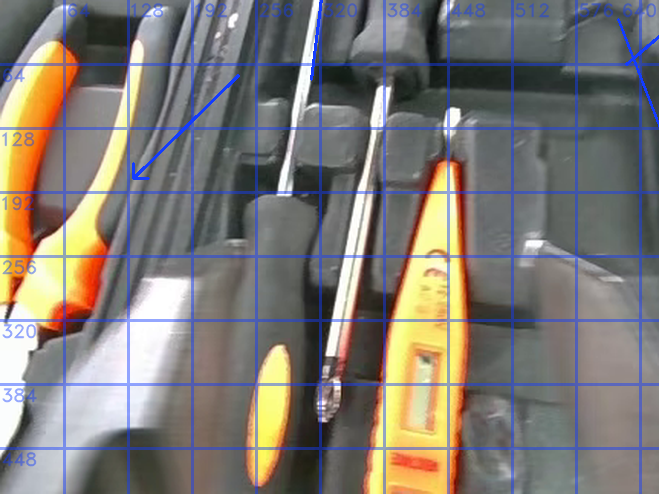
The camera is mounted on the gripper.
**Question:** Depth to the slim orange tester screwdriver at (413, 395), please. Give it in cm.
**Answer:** 12.9 cm

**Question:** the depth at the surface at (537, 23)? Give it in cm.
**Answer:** 16.3 cm

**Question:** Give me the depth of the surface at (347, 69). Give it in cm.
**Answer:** 17.7 cm

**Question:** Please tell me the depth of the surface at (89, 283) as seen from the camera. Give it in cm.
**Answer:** 15.5 cm

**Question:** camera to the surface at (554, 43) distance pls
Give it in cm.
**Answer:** 16.3 cm

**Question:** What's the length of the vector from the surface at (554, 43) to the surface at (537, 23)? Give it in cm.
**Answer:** 0.7 cm

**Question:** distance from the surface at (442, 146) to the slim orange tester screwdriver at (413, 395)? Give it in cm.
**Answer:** 6.6 cm

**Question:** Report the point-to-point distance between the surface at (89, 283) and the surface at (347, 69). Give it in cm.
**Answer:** 9.3 cm

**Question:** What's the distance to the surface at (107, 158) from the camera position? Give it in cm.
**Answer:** 16.5 cm

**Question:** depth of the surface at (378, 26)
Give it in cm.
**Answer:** 16.9 cm

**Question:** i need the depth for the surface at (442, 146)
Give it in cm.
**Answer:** 15.8 cm

